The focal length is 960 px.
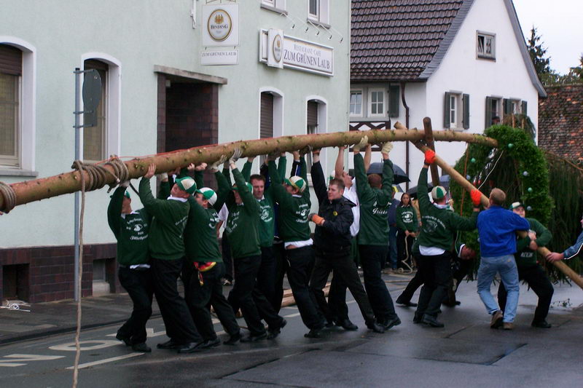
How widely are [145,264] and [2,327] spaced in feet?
8.59

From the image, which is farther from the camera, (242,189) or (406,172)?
(406,172)

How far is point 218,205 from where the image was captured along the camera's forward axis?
35.6 ft

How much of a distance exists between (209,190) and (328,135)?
1.88 m

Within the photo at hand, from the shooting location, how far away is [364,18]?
32.7 m

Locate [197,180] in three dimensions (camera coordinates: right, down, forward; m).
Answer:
(-1.04, -0.14, 10.59)

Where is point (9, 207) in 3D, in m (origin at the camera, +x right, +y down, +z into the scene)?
(-2.13, 0.10, 7.28)

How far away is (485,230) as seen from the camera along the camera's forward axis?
1188 cm

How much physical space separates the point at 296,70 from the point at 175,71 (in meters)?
4.65

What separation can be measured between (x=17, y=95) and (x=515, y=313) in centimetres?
765

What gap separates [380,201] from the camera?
1181 cm

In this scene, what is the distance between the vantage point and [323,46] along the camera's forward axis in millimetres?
21234

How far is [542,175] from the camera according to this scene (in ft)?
43.1

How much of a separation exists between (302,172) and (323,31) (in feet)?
35.5

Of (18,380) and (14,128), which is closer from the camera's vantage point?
(18,380)

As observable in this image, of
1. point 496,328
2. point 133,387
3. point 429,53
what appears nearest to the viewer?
point 133,387

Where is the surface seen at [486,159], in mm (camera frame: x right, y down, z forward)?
(2799, -492, 13797)

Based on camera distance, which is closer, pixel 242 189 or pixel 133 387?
pixel 133 387

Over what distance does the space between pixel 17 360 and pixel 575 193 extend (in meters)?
7.99

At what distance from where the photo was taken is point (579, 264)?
13.1 meters

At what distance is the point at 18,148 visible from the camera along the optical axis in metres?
14.0

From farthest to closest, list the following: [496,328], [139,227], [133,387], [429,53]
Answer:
[429,53] → [496,328] → [139,227] → [133,387]

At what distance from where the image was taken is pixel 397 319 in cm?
1180
